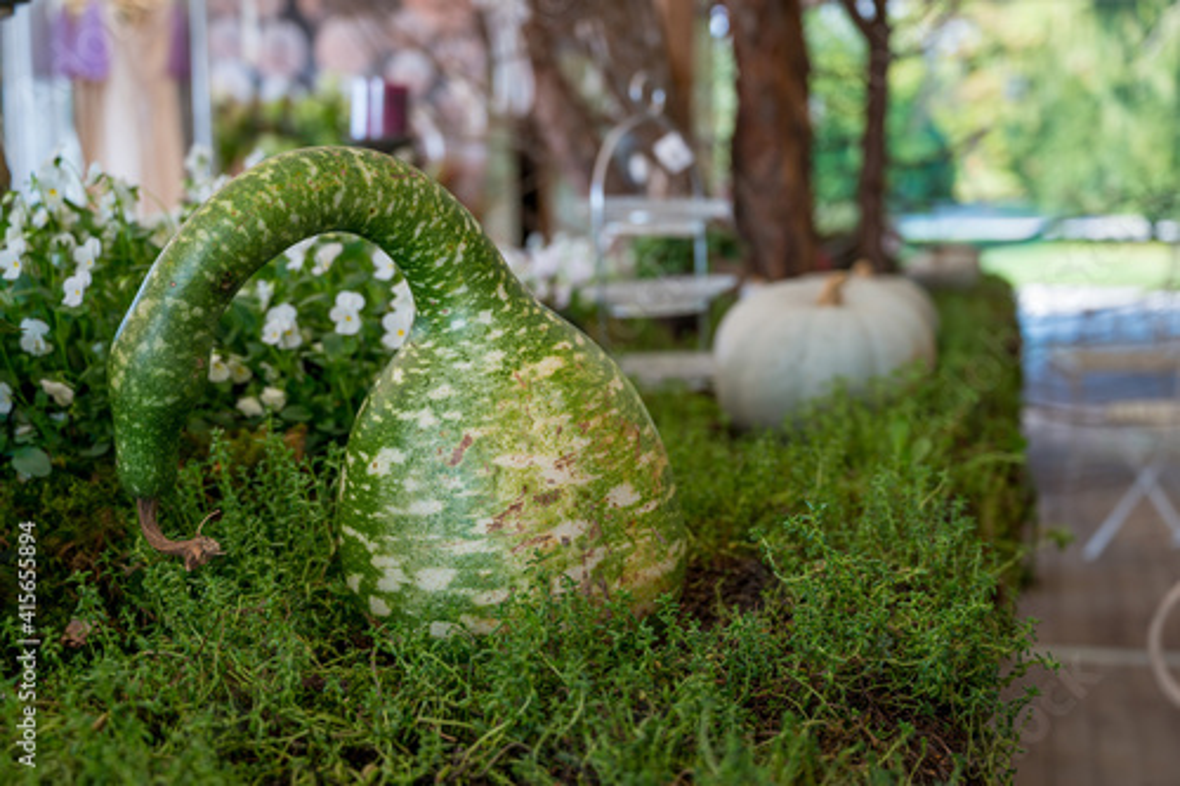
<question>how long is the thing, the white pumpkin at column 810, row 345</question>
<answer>roughly 207 mm</answer>
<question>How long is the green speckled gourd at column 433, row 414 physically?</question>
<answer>roughly 351 mm</answer>
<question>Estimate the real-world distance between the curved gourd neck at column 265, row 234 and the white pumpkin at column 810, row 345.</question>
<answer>roughly 849 mm</answer>
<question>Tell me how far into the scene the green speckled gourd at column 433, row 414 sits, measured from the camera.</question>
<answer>roughly 1008 mm</answer>
